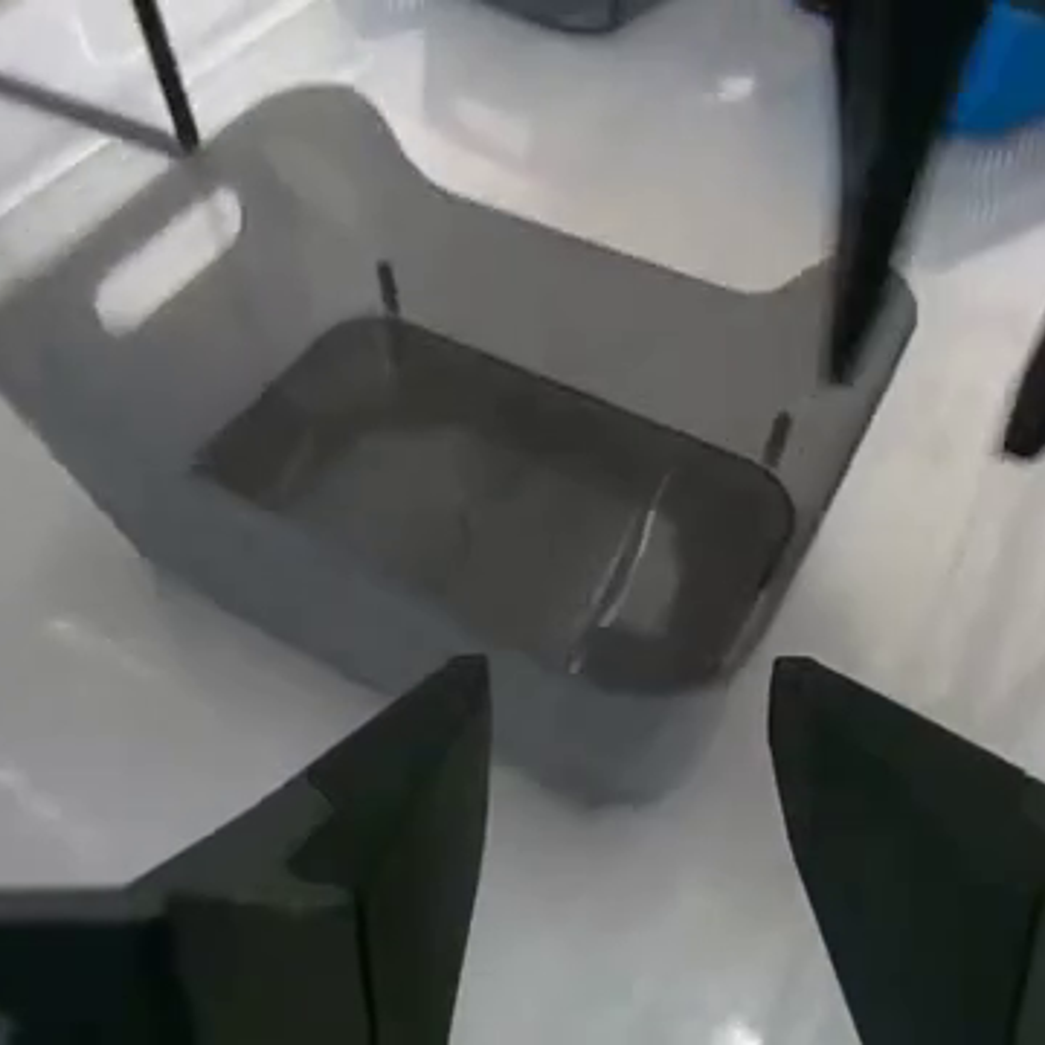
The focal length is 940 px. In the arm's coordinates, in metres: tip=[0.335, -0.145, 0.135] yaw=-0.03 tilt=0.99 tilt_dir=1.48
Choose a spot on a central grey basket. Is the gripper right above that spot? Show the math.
Central grey basket: at (460, 436)
Spot straight below the gripper: (530, 990)
Error right in the image ≈ -0.028 m
Error up in the image ≈ 0.159 m
Image right, in the arm's axes = (cos(yaw), sin(yaw)) = (cos(-0.03), sin(-0.03)) = (1.000, -0.030)
Image up, in the arm's axes = (-sin(yaw), cos(yaw)) = (0.030, 1.000)
Move = error right × image right + error up × image up = -0.028 × (1.000, -0.030) + 0.159 × (0.030, 1.000) = (-0.023, 0.160) m
Target = tip + move = (0.335, -0.145) + (-0.023, 0.160) = (0.312, 0.015) m
Distance to move = √((-0.023)² + 0.160²) = 0.162 m
Lined up (within 0.02 m)? 0.162 ≥ 0.02, so no
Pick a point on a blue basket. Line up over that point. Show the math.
Blue basket: at (1040, 68)
Spot straight below the gripper: (530, 990)
Error right in the image ≈ 0.205 m
Error up in the image ≈ 0.342 m
Image right, in the arm's axes = (cos(yaw), sin(yaw)) = (cos(-0.03), sin(-0.03)) = (1.000, -0.030)
Image up, in the arm's axes = (-sin(yaw), cos(yaw)) = (0.030, 1.000)
Move = error right × image right + error up × image up = 0.205 × (1.000, -0.030) + 0.342 × (0.030, 1.000) = (0.215, 0.336) m
Target = tip + move = (0.335, -0.145) + (0.215, 0.336) = (0.550, 0.191) m
Distance to move = √(0.215² + 0.336²) = 0.399 m
Already lined up (within 0.02 m)? 0.399 ≥ 0.02, so no
